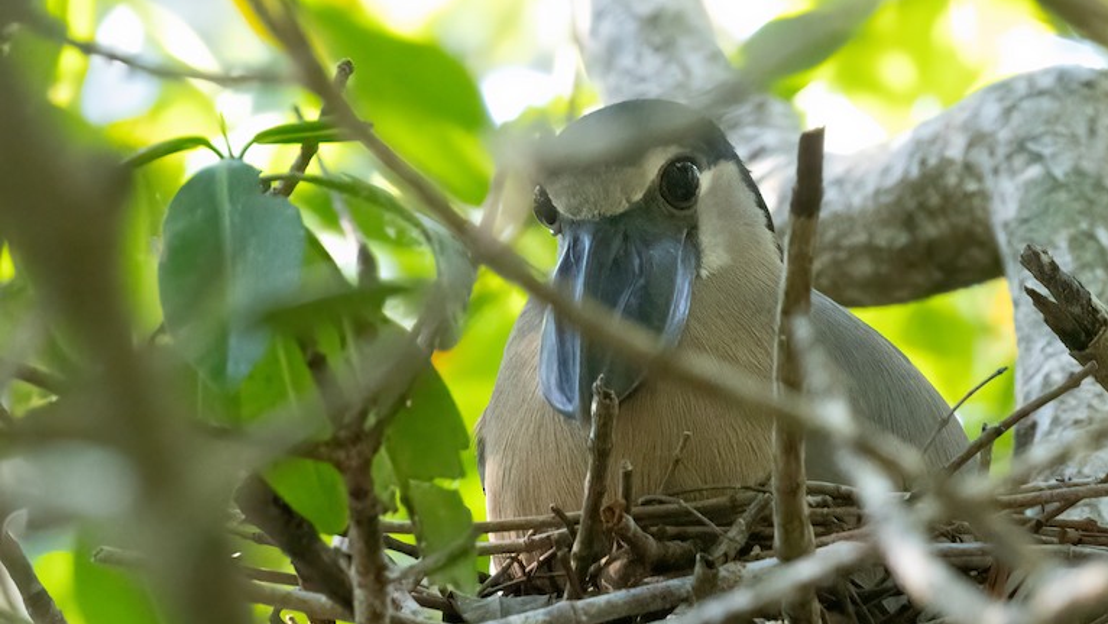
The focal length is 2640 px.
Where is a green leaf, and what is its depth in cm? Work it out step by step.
Position in the image: (227, 267)
Edges: (217, 384), (236, 161)
Size in pixels = √((236 - 217)² + (384 - 161)²) = 224 px
Physical size ≈ 6.6 cm
Depth = focal length · physical size / size in pixels = 2640 · 6.6 / 224 = 77.8 cm
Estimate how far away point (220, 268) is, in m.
0.778
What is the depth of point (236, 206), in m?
0.790
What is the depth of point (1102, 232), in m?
1.142
